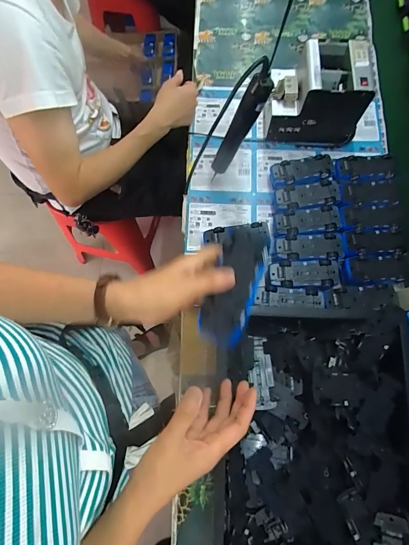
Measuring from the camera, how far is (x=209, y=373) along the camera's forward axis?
0.58 metres

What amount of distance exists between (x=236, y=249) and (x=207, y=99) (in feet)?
1.85

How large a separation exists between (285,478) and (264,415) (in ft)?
0.34

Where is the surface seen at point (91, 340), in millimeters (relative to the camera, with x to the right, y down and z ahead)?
(-146, 89, 396)

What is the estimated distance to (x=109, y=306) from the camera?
32.6 cm

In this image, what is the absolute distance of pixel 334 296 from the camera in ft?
1.89

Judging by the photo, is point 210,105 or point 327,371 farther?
point 210,105

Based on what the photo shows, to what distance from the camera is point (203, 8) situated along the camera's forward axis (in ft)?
2.83

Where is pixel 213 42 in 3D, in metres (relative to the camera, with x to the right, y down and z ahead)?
(0.023, -0.618, 0.820)

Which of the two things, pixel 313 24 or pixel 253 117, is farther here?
pixel 313 24

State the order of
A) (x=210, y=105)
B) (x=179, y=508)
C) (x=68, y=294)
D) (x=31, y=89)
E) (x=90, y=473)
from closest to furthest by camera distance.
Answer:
(x=90, y=473) < (x=68, y=294) < (x=31, y=89) < (x=179, y=508) < (x=210, y=105)

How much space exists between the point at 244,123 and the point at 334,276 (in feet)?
1.08

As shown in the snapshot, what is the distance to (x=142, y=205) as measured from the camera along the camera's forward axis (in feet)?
2.83

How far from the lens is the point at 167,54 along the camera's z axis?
1.27 metres

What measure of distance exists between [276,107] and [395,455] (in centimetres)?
67.6

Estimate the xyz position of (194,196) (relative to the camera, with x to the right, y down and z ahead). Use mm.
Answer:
(-22, -168, 672)

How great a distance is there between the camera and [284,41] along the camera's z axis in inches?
32.27

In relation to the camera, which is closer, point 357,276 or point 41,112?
point 41,112

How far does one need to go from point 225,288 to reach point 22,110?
1.443 ft

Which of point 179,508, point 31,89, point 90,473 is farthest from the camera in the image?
point 179,508

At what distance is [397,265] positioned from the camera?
23.60 inches

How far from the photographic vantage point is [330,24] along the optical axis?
0.86m

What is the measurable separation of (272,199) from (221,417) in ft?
1.58
